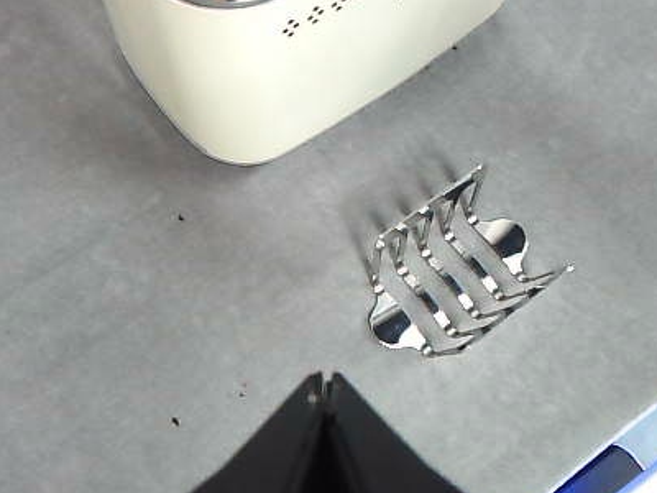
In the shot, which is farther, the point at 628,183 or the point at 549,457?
the point at 628,183

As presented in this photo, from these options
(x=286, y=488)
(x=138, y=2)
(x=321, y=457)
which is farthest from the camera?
(x=138, y=2)

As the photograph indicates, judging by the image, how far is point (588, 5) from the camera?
20.75 inches

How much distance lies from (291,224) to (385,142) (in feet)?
0.276

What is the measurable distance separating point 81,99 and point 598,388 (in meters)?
0.371

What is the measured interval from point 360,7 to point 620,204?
22.7 cm

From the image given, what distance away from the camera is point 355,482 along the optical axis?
0.091m

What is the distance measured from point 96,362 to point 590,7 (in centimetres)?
40.7

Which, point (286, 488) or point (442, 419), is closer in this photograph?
point (286, 488)

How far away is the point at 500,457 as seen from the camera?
16.75 inches

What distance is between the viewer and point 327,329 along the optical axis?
44.6 cm

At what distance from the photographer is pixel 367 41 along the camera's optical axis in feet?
1.310

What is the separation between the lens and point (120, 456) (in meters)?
0.417

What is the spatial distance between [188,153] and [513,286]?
0.728 feet

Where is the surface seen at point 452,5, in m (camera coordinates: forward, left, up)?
(0.437, -0.072, 0.141)

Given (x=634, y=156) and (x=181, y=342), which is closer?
(x=181, y=342)

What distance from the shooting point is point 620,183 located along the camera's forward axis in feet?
1.589

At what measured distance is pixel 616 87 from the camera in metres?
0.507

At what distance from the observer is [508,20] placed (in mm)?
521

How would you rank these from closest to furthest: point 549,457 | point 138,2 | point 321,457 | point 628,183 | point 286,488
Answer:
1. point 286,488
2. point 321,457
3. point 138,2
4. point 549,457
5. point 628,183

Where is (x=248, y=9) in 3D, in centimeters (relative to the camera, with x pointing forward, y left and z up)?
(31.1, 3.3, 9.9)

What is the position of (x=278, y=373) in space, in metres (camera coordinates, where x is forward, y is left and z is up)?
(0.436, 0.029, -0.075)

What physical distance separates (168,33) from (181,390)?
0.659ft
